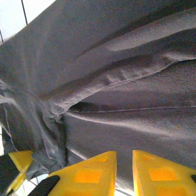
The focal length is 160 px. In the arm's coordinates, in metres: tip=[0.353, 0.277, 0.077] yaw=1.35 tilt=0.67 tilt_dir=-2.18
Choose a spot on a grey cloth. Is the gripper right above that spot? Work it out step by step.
Grey cloth: at (162, 118)
Going straight down, the gripper lands at: (162, 128)
Error right in the image ≈ -0.001 m
Error up in the image ≈ 0.008 m
Image right, in the arm's axes = (cos(yaw), sin(yaw)) = (cos(1.35), sin(1.35)) = (0.219, 0.976)
Image up, in the arm's axes = (-sin(yaw), cos(yaw)) = (-0.976, 0.219)
Move = error right * image right + error up * image up = -0.001 * (0.219, 0.976) + 0.008 * (-0.976, 0.219) = (-0.008, 0.001) m
Target = tip + move = (0.353, 0.277) + (-0.008, 0.001) = (0.345, 0.278) m
Distance to move = sqrt((-0.008)^2 + 0.001^2) = 0.008 m
Lined up (within 0.02 m)? 0.008 < 0.02, so yes
